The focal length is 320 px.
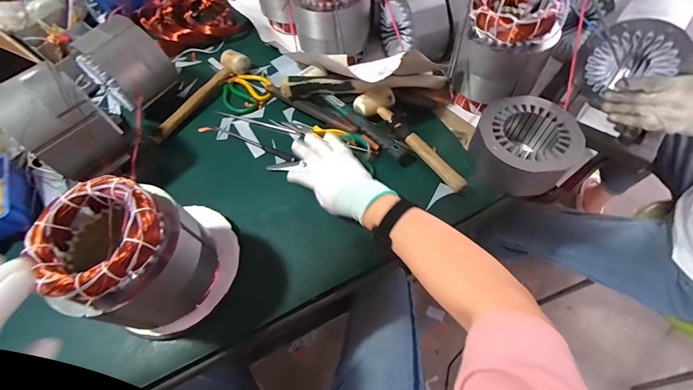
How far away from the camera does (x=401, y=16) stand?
0.622 m

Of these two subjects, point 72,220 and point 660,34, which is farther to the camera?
point 660,34

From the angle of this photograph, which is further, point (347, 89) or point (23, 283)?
point (347, 89)

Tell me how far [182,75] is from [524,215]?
93.1 cm

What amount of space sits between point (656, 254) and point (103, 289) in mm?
979

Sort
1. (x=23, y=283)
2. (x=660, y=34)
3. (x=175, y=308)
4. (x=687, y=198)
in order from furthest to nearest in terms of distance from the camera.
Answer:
(x=687, y=198) → (x=660, y=34) → (x=175, y=308) → (x=23, y=283)

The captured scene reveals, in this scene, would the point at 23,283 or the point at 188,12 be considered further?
the point at 188,12

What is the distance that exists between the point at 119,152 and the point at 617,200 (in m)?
1.580

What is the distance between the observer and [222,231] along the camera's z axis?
1.699ft

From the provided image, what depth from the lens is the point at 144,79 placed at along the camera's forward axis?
0.623 m

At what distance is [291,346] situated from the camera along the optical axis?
3.660 ft

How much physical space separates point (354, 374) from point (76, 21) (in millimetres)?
968

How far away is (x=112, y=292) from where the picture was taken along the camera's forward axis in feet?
1.124

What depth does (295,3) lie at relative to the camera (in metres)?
0.674

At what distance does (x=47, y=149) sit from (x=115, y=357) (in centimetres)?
31.0

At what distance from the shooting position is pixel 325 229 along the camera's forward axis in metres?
0.554

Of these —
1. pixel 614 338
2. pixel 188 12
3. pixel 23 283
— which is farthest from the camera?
pixel 614 338

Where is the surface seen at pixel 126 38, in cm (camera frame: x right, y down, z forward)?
(-39.6, -28.2, 58.3)

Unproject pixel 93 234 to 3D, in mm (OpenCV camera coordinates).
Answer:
(-313, 49, 401)

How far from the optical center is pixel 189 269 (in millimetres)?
391

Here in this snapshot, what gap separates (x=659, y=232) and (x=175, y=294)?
95.5 cm

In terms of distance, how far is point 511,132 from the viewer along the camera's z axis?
1.877ft

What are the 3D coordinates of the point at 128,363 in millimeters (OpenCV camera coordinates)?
(-314, 242, 468)
